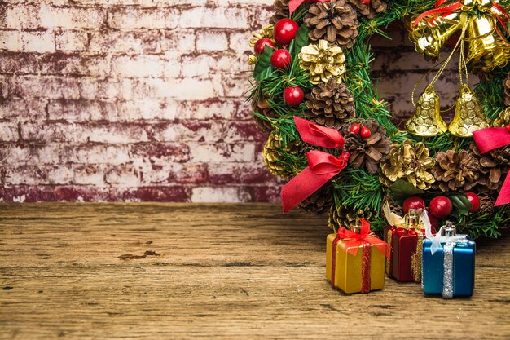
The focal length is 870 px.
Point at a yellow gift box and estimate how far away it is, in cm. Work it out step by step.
Location: (356, 260)
Opposite edges: (345, 228), (367, 292)
Apparent size = √((367 − 345)² + (292 − 228)²) = 68 px
True size ≈ 4.0 cm
Distance from the camera = focal length × true size / apparent size = 870 × 4.0 / 68 = 51.2 cm
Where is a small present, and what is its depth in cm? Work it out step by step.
Location: (404, 244)
Opposite edges: (405, 281), (409, 209)
Apparent size = √((409 − 405)² + (281 − 209)²) = 72 px
True size ≈ 4.4 cm
Distance from the camera = focal length × true size / apparent size = 870 × 4.4 / 72 = 53.2 cm
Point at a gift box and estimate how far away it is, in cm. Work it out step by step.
Location: (448, 264)
Opposite edges: (447, 222), (449, 298)
Apparent size = √((449 − 447)² + (298 − 222)²) = 76 px
True size ≈ 4.4 cm
Distance from the camera = focal length × true size / apparent size = 870 × 4.4 / 76 = 50.4 cm
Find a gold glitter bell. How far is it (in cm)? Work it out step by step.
Location: (435, 33)
Opposite edges: (415, 48), (465, 13)
Apparent size = √((465 − 415)² + (48 − 13)²) = 61 px
True size ≈ 4.1 cm
Distance from the camera = focal length × true size / apparent size = 870 × 4.1 / 61 = 58.5 cm
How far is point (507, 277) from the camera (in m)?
0.542
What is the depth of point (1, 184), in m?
0.730
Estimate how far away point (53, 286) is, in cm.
52.8
